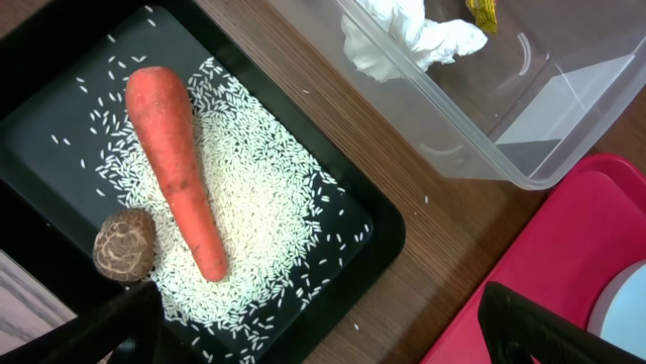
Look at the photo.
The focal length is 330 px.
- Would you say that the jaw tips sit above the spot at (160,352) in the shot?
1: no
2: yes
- 2
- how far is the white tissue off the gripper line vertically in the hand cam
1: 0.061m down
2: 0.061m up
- 2
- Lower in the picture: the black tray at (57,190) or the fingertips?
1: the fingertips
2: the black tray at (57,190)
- 1
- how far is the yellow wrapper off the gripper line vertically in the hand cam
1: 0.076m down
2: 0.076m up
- 2
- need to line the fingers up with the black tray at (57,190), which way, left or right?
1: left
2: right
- 1
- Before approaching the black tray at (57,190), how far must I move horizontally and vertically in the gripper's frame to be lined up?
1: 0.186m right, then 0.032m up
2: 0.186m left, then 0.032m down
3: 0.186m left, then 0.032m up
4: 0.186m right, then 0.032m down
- 2
